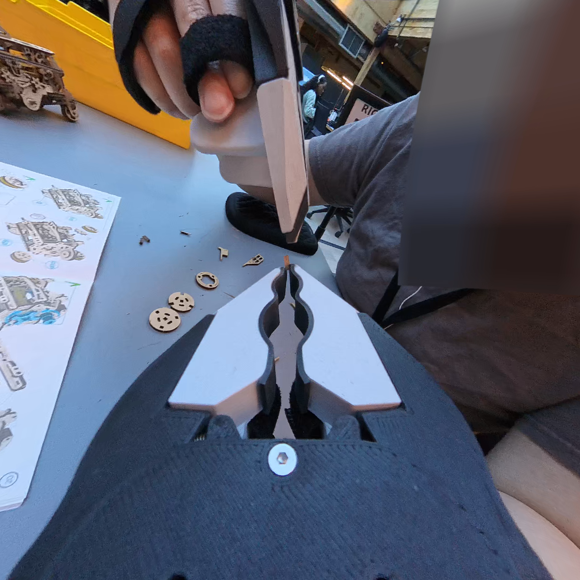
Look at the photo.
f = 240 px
The distance between the lens and the surface at (554, 401) is 212 mm.
The distance from the camera to the surface at (26, 285) comes out to 183 mm.
The direct distance between the surface at (249, 2) and the surface at (241, 436) works out to 168 mm.
The front-to-back separation from the surface at (249, 2) back to the surface at (263, 165) is 56 mm.
Seen from the camera, of the surface at (241, 436) and the surface at (333, 476) the further one is the surface at (241, 436).
